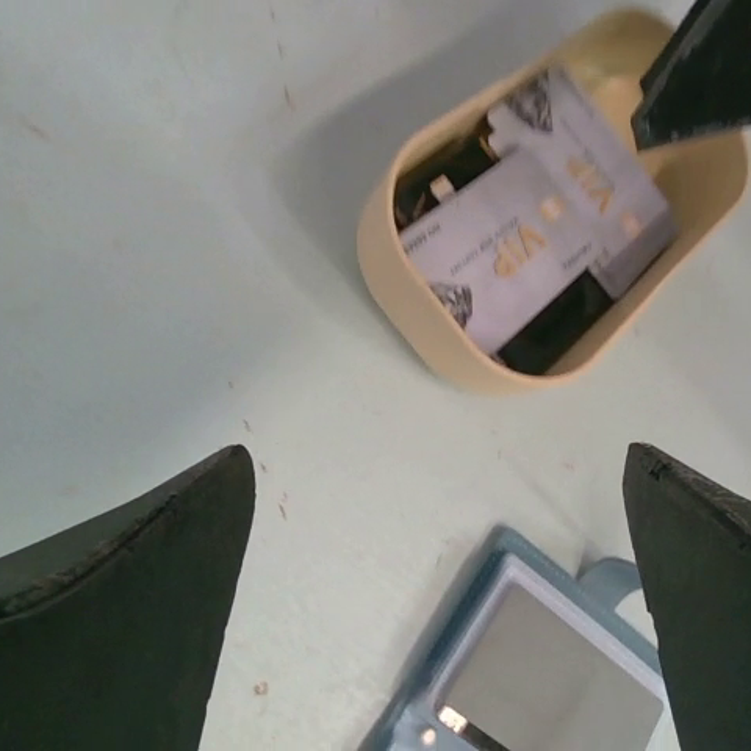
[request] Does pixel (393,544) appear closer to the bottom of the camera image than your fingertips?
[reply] Yes.
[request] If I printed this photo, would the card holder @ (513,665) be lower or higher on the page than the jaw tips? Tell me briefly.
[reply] The card holder @ (513,665) is lower in the photo.
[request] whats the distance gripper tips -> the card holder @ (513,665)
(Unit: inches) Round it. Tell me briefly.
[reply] Something like 5 inches.
